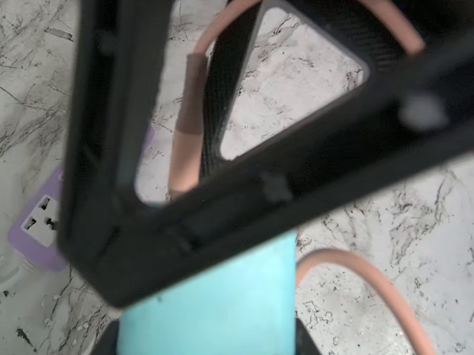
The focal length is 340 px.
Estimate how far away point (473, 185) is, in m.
0.301
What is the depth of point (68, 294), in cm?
28.7
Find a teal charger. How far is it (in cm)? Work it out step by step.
Pixel: (208, 339)
Edges: (119, 327), (295, 328)
Size in the image = sqrt((295 - 119)^2 + (328 - 327)^2) = 176 px
Real size: about 3.9 cm
Depth = focal length * real size / size in the image = 340 * 3.9 / 176 = 7.5 cm
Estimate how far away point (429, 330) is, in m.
0.256
